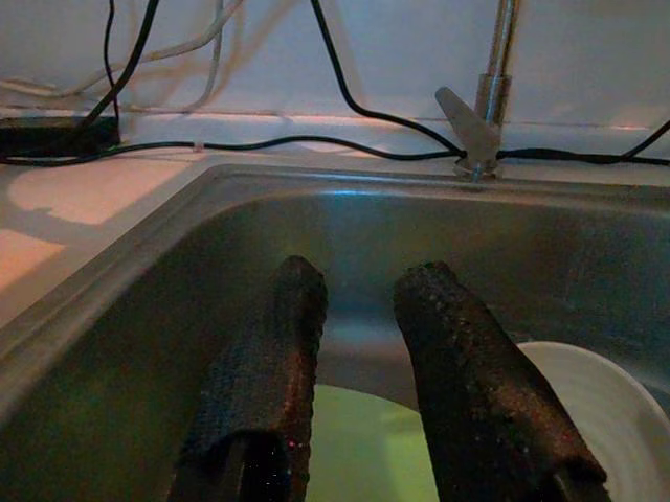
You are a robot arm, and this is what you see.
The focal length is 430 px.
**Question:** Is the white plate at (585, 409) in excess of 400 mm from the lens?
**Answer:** no

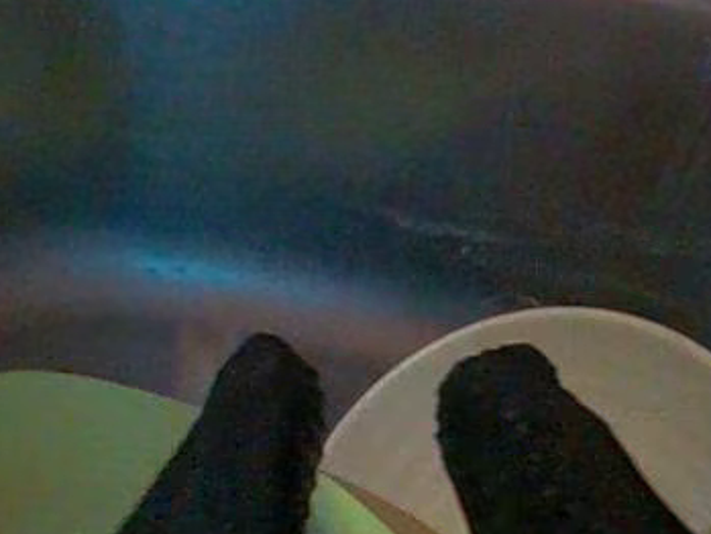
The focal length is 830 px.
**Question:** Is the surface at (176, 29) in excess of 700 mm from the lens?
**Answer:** no

